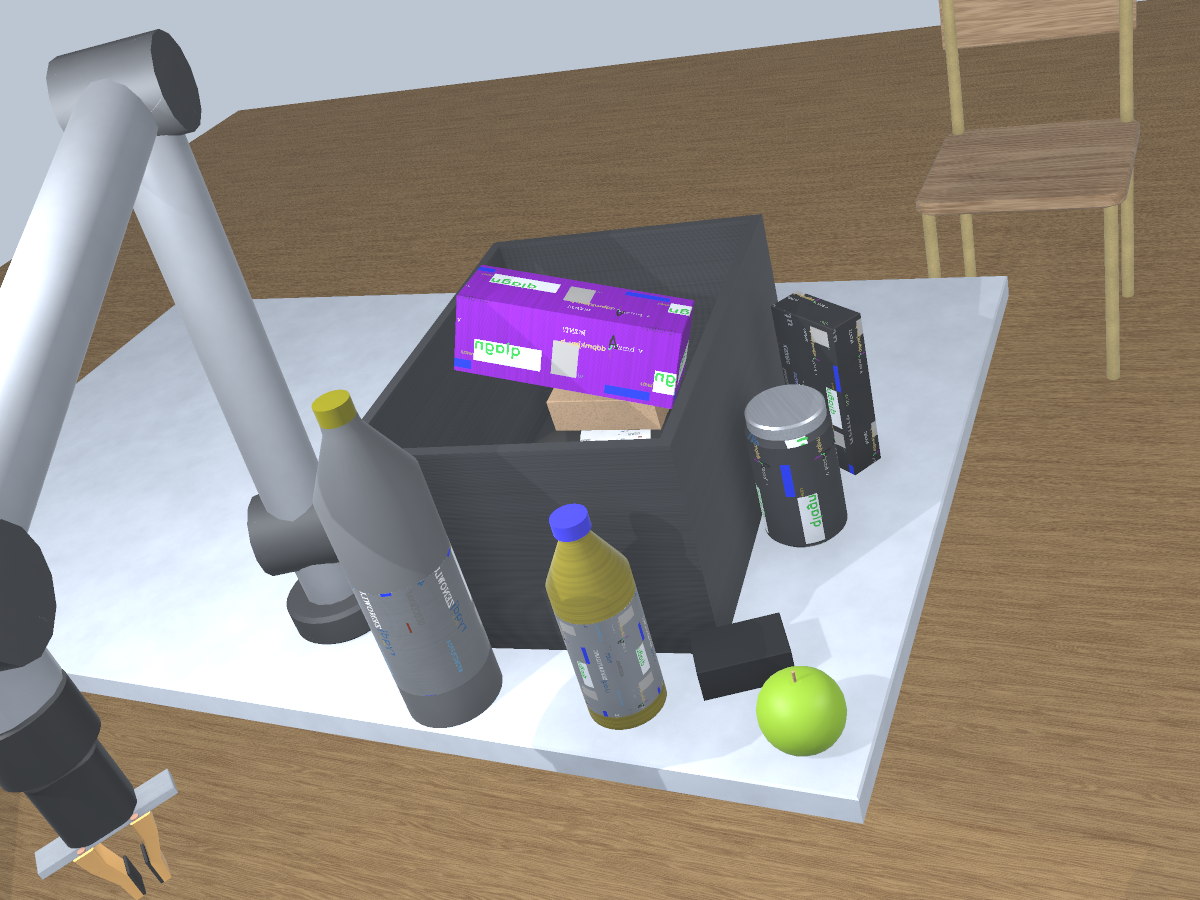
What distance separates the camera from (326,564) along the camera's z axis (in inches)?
45.43

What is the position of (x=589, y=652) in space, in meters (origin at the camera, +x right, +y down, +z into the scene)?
(-0.008, 0.158, 0.952)

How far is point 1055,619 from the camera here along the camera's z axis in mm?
2229

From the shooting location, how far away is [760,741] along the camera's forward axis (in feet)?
3.12

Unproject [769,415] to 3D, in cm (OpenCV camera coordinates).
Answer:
(15.0, -3.0, 107.6)

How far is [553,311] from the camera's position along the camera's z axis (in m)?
1.07

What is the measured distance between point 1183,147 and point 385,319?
288.2 cm

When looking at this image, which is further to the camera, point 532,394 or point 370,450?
point 532,394

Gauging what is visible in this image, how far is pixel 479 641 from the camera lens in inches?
40.83

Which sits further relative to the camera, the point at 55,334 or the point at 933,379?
the point at 933,379

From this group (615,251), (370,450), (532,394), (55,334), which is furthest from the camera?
(532,394)

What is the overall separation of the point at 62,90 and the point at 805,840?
156.2 centimetres

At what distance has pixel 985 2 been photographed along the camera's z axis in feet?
9.15

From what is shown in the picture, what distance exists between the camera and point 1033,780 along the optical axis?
1.96m

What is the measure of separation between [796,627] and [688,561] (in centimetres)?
12.9

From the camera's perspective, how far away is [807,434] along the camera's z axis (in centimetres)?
106.4

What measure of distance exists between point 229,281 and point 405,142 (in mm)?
4767
